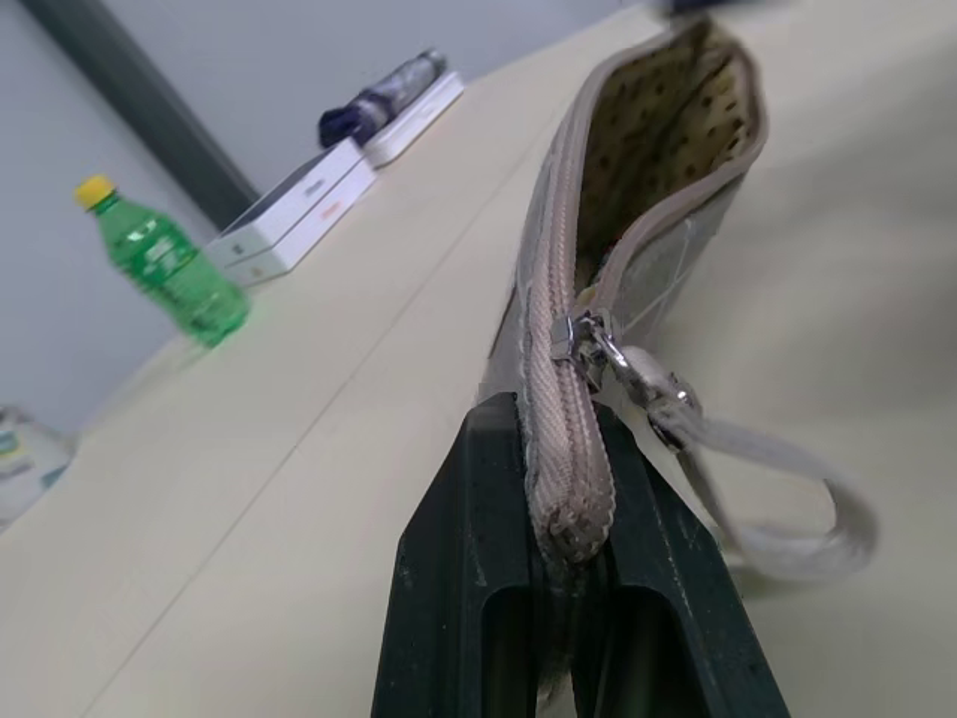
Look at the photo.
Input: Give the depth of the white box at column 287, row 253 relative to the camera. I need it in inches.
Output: ~21.3 in
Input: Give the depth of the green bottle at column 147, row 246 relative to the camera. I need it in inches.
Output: ~17.8 in
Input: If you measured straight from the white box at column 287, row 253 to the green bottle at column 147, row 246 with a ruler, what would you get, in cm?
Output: ~12.1 cm
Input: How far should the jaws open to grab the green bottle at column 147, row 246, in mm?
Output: ~54 mm
